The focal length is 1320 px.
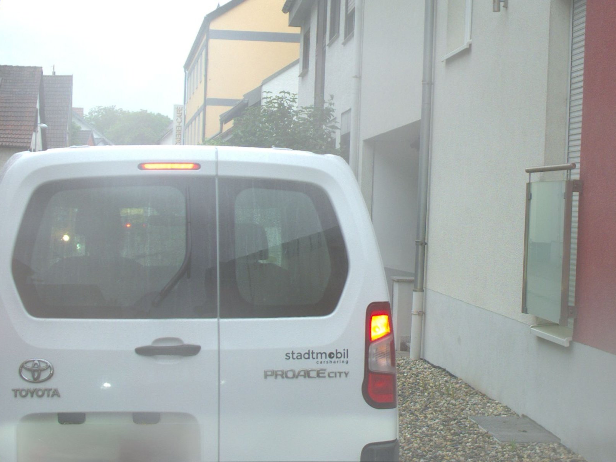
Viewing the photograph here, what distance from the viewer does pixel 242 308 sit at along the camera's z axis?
5.01 m

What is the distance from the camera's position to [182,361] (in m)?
4.91

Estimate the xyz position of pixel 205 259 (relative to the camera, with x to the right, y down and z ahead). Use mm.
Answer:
(-392, 107, 5015)

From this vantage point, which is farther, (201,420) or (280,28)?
(280,28)

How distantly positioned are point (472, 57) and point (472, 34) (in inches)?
34.9

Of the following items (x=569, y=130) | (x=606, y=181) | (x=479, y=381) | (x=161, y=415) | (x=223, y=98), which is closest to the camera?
(x=161, y=415)

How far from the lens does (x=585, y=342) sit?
335 inches

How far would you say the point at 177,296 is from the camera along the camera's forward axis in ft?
16.3

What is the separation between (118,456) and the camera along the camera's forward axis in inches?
192

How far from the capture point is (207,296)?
4.95 meters

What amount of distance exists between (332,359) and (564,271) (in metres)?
4.29

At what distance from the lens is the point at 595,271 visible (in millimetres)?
8371

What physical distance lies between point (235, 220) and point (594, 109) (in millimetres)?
4199

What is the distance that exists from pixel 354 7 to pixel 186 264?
716 inches

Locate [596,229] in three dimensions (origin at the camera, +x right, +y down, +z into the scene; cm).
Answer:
(183, -1, 837)

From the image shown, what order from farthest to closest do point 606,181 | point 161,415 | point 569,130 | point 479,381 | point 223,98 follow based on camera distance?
point 223,98 → point 479,381 → point 569,130 → point 606,181 → point 161,415

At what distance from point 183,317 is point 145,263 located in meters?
0.25

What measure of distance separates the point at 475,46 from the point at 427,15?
200 cm

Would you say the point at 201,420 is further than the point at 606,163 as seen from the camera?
No

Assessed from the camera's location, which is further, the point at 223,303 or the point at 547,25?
the point at 547,25

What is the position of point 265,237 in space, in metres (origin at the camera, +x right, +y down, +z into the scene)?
(-0.16, 0.03, 5.04)

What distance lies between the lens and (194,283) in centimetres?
497

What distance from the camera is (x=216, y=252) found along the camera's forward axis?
5.01 meters
